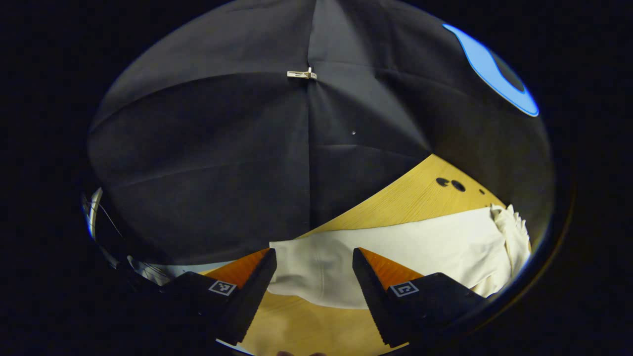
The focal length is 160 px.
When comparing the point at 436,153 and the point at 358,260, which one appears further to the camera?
the point at 436,153

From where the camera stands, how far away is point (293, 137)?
1.563 ft

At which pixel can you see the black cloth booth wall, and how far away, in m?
(207,158), 0.392 m

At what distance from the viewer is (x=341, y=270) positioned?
0.571 feet

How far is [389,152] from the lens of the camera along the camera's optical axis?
1.732 ft

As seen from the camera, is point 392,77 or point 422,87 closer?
point 422,87

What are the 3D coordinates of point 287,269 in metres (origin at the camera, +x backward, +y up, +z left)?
(-0.169, -0.126, 0.036)

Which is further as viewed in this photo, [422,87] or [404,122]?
[404,122]

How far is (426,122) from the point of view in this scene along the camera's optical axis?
0.396 meters

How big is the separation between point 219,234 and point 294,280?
0.538 metres

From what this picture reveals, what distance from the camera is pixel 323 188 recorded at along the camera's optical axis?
0.603 meters

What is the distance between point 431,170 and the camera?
403 millimetres

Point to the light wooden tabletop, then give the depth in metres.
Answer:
[395, 202], 0.300 metres

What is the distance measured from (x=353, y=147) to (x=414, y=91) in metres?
0.318

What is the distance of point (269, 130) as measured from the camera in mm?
434

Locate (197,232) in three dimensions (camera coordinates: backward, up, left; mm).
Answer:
(-482, -238, 490)

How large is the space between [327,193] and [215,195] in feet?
1.362

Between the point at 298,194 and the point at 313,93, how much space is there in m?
0.410

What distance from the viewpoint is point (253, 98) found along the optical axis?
0.358 metres
